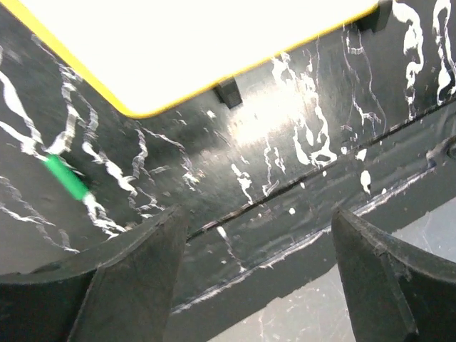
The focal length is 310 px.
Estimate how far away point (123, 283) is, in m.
0.083
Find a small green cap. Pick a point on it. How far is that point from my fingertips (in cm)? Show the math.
Where the fingertips would meet: pixel (258, 210), depth ~ 14.9 cm
Small green cap: pixel (66, 177), depth ~ 24.9 cm
Ahead = object depth - fingertip depth = 24.9 - 14.9 = 10.0 cm
Right of the fingertips ~ -15.8 cm
Down from the fingertips ~ -1.5 cm
Distance = sqrt(ahead**2 + right**2 + down**2) = sqrt(10.0**2 + (-15.8)**2 + (-1.5)**2) = 18.8 cm
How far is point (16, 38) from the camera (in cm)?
22.3
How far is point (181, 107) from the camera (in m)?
0.267
